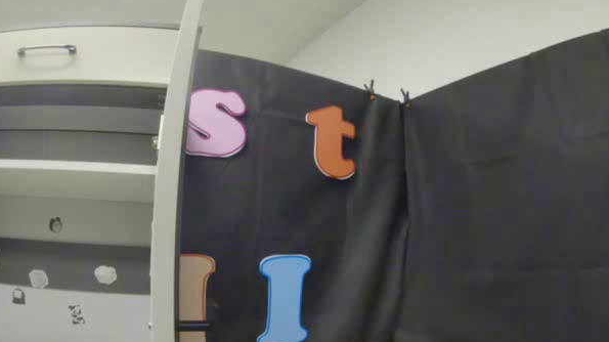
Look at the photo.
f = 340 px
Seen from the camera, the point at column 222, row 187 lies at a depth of 85 centimeters.
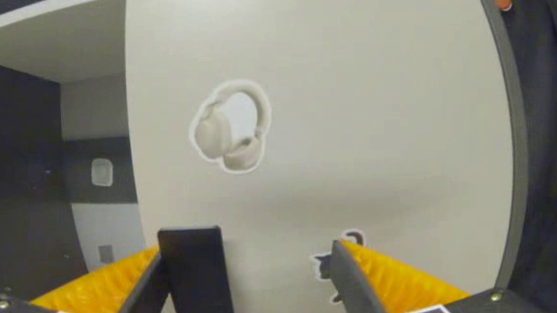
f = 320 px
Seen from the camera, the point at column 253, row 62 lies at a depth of 16 centimeters.
